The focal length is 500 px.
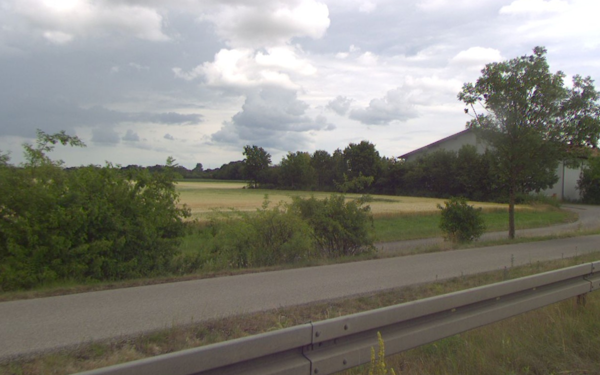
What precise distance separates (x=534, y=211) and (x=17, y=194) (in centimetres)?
3970

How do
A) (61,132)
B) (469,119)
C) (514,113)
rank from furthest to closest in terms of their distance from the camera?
(469,119)
(514,113)
(61,132)

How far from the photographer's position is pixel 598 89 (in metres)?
17.4

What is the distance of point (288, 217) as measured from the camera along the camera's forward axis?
1132 cm

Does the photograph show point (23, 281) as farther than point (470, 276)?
No

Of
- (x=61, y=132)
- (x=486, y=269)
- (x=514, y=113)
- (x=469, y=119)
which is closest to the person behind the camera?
(x=61, y=132)

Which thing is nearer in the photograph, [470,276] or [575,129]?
[470,276]

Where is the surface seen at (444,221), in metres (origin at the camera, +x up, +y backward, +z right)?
(-1.15, -17.15, 5.02)

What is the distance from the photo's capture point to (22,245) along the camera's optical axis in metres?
8.46

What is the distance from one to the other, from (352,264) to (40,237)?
5843mm

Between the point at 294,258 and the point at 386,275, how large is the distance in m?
3.22

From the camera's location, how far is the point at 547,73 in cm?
1630

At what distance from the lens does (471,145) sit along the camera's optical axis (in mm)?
59561

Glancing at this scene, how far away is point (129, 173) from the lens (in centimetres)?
919

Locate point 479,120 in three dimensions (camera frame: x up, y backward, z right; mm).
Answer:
(2468, -18996, 6882)

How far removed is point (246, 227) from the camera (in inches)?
440

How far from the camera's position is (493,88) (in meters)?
18.1

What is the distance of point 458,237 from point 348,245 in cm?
521

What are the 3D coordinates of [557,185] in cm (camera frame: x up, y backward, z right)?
(24, -6399, 3341)

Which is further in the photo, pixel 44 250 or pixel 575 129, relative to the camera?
pixel 575 129

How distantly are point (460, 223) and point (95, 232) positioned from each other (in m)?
12.1

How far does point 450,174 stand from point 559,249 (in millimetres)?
48426

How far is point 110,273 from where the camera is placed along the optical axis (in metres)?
8.60
